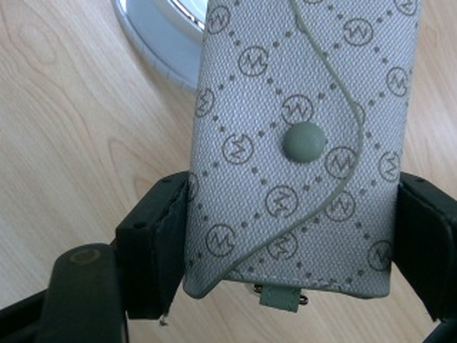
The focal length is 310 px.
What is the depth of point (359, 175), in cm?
8.0
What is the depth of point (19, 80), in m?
0.174
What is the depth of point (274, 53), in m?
0.080
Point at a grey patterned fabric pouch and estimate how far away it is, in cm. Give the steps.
Position in the image: (303, 143)
Edge pixels: (193, 139), (400, 156)
Span in pixels = sqrt((400 - 193)^2 + (156 - 139)^2) = 208 px
Real span ≈ 5.5 cm
Distance = focal length * real span / span in pixels = 310 * 5.5 / 208 = 8.2 cm
